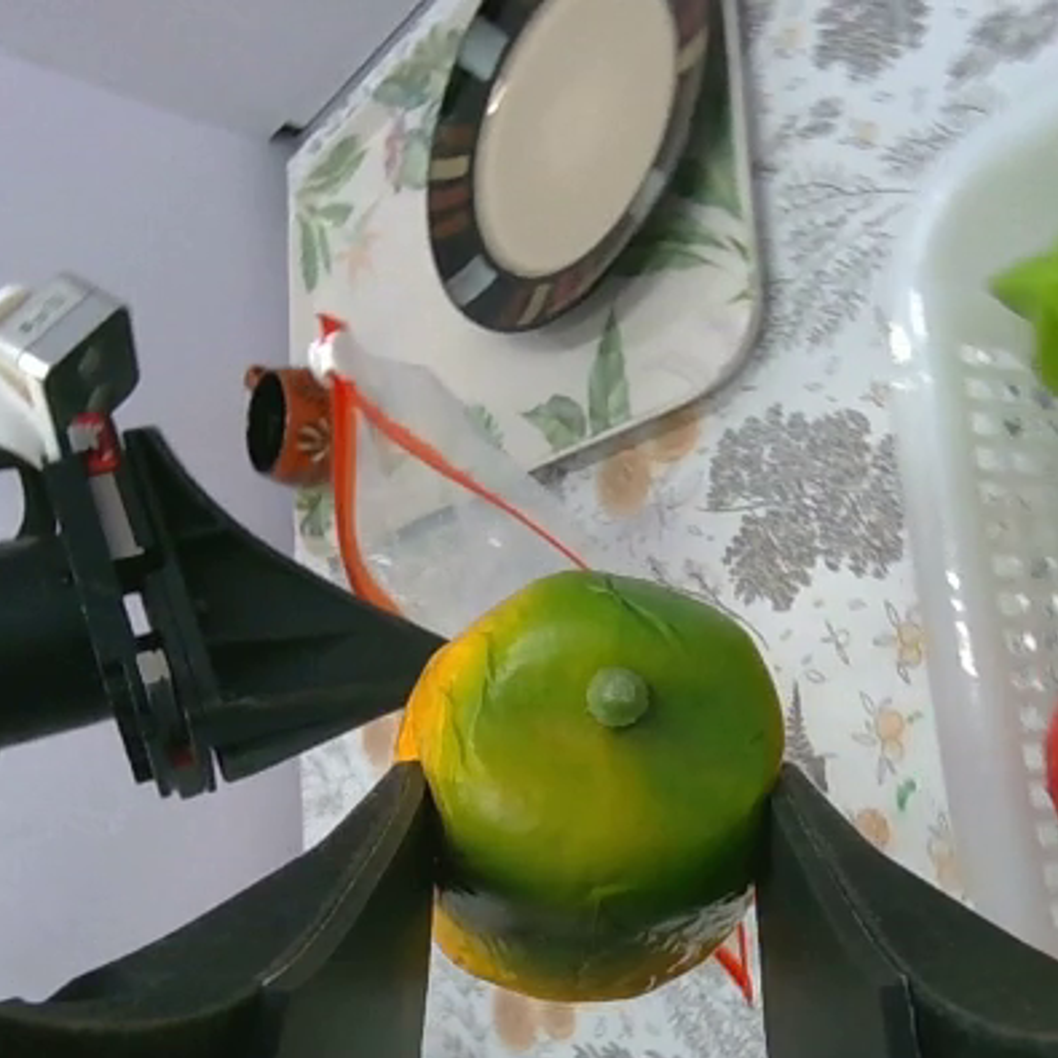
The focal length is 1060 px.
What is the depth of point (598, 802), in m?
0.121
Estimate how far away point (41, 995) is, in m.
0.707
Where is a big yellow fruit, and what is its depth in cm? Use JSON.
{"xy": [593, 735], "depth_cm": 12.3}
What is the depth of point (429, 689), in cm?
13.4
